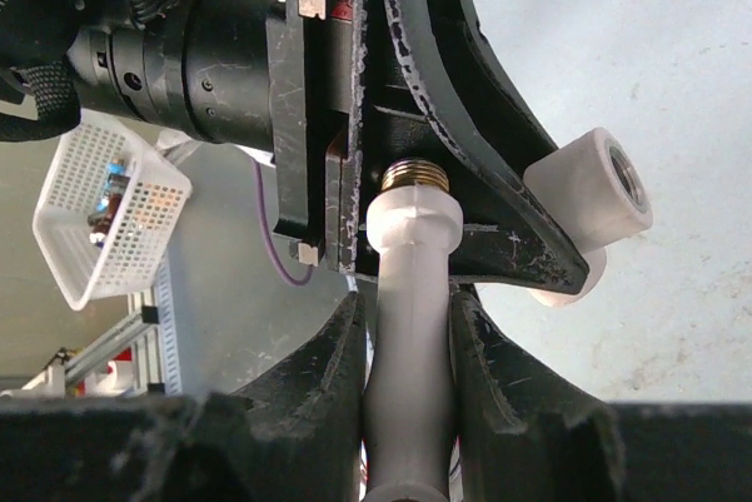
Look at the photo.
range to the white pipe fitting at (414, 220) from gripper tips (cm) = 2.5
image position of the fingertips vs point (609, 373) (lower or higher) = higher
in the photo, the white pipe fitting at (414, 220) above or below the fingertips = above
